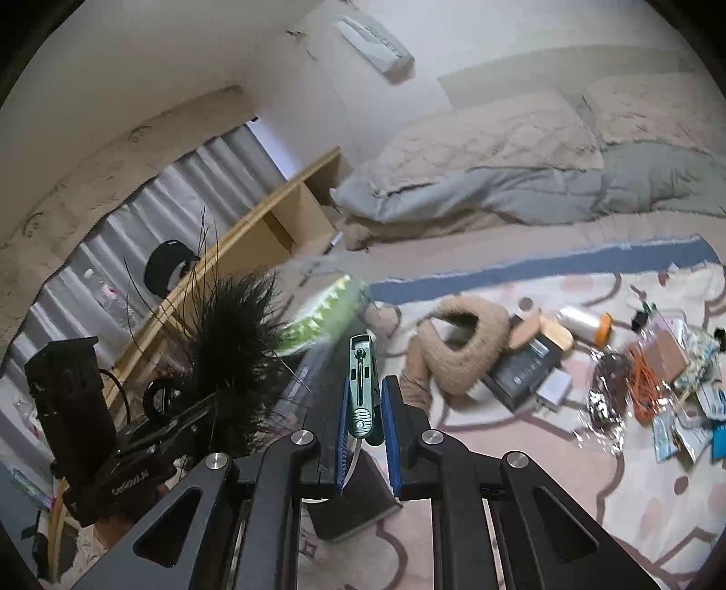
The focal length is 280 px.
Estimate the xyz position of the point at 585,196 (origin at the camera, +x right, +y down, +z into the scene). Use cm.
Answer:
(53.0, -28.0, 47.5)

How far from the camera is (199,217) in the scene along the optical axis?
92.8 centimetres

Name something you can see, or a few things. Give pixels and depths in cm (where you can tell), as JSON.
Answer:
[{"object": "patterned rug", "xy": [590, 476]}, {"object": "green utility knife", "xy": [360, 363], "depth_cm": 13.0}, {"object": "white spool", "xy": [585, 325], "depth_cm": 31.9}, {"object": "dark box", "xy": [521, 368], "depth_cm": 32.9}, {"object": "orange cord", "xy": [644, 386]}]

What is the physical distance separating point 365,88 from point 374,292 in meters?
0.90

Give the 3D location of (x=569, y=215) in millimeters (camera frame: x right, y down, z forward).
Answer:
(499, -238, 521)

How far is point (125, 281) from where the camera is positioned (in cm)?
70.9

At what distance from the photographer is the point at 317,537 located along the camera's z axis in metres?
0.30

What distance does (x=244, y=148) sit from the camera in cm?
109.8

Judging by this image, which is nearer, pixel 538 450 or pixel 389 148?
pixel 538 450

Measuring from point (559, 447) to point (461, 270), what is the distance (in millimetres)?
449

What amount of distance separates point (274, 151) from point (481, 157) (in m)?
1.10

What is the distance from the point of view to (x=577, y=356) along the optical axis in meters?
0.32

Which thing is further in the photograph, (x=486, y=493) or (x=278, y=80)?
(x=278, y=80)

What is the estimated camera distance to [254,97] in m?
1.03

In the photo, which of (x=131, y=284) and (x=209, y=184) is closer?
(x=131, y=284)

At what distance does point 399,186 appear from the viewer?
2.509 ft

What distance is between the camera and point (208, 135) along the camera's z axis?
0.92 metres

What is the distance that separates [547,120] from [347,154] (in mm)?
929
